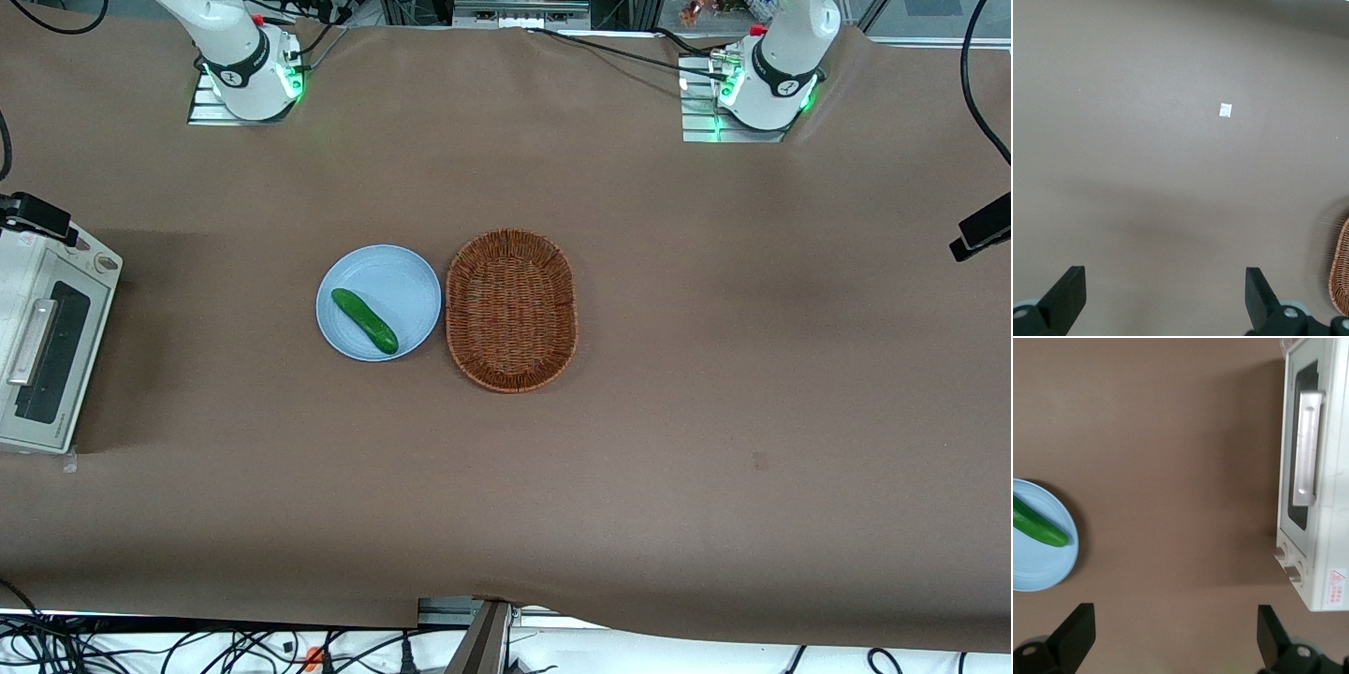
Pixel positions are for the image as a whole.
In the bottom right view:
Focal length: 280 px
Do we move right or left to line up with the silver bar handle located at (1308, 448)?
right
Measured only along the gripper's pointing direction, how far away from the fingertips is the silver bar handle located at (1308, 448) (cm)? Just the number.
18.2
